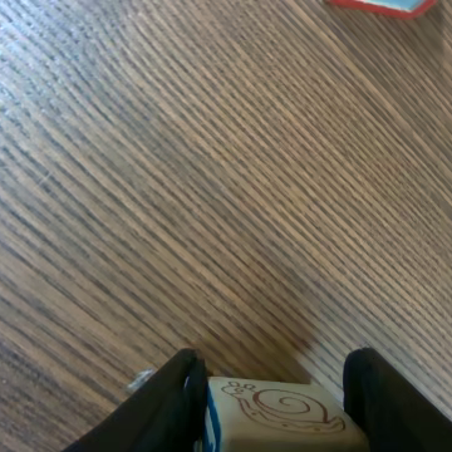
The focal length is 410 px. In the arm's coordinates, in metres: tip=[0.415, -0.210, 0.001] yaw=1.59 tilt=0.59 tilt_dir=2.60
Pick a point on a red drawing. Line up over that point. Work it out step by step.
Red drawing: pixel (284, 409)
Spot straight below the gripper: (262, 358)
Gap right in the image ≈ -0.001 m
Gap up in the image ≈ -0.006 m
Image right, in the arm's axes = (cos(yaw), sin(yaw)) = (cos(1.59), sin(1.59)) = (-0.019, 1.000)
Image up, in the arm's axes = (-sin(yaw), cos(yaw)) = (-1.000, -0.019)
Move = gap right × image right + gap up × image up = -0.001 × (-0.019, 1.000) + (-0.006) × (-1.000, -0.019) = (0.006, -0.001) m
Target = tip + move = (0.415, -0.210) + (0.006, -0.001) = (0.421, -0.211) m
Length of the move = √(0.006² + (-0.001)²) = 0.006 m
Lined up already (within 0.02 m)? 0.006 < 0.02, so yes
